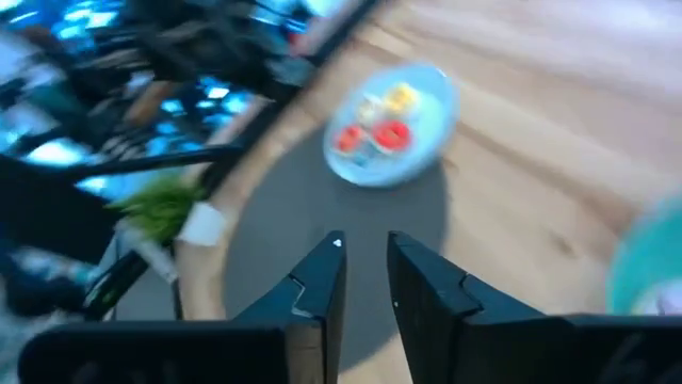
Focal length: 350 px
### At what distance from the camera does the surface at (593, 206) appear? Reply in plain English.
The depth is 27.8 centimetres.

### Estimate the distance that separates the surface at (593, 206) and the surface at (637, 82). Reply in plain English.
The distance is about 12.2 centimetres.

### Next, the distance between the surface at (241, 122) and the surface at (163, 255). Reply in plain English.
~29.1 centimetres

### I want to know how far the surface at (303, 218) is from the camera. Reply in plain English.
Its depth is about 48.3 centimetres.

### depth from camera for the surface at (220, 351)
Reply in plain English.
Around 3.4 centimetres.

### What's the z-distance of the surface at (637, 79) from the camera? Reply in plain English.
It's roughly 30.1 centimetres from the lens.

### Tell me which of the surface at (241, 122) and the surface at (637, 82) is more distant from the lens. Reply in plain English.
The surface at (241, 122) is further.

